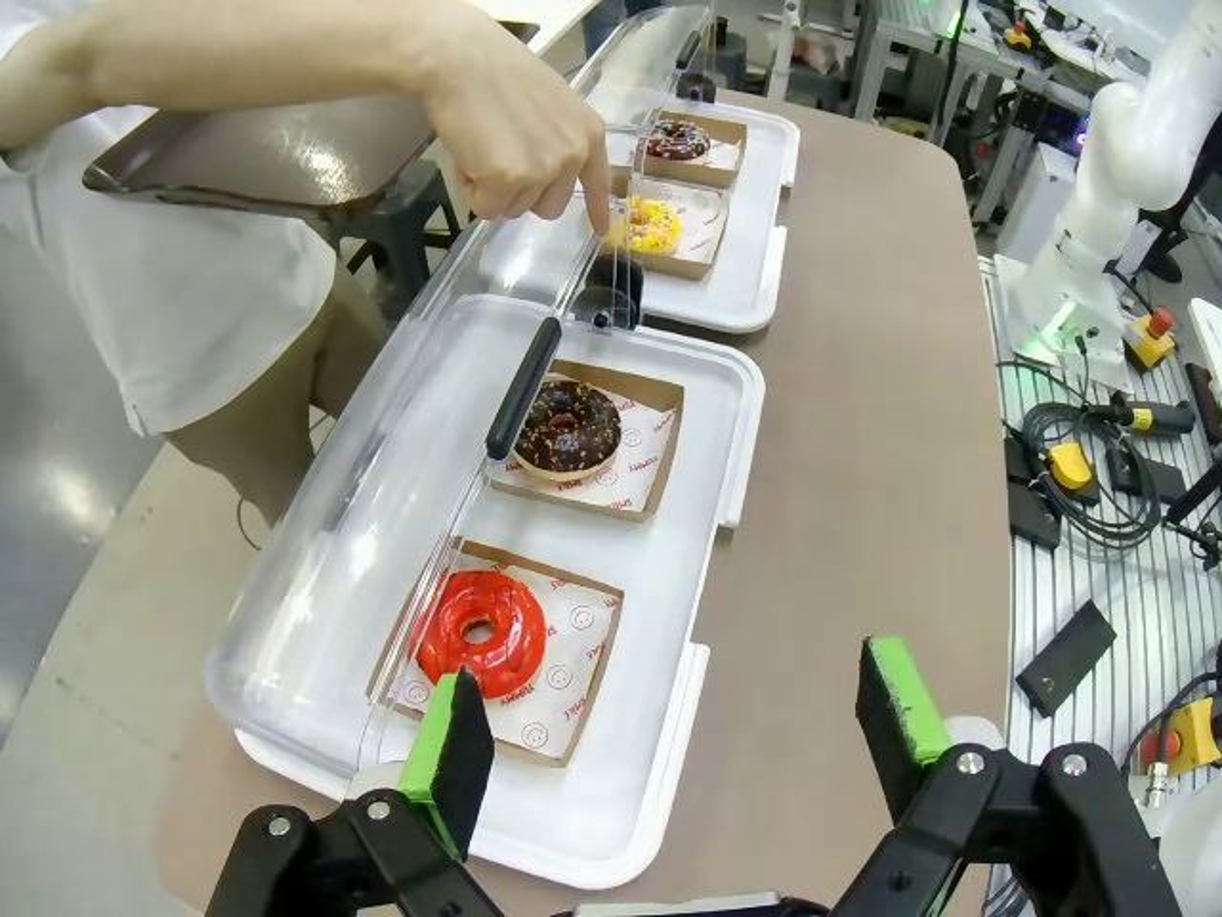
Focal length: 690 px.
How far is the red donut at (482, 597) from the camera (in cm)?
46.8
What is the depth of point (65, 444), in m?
1.629
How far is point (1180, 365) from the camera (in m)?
0.889
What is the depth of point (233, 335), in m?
0.579
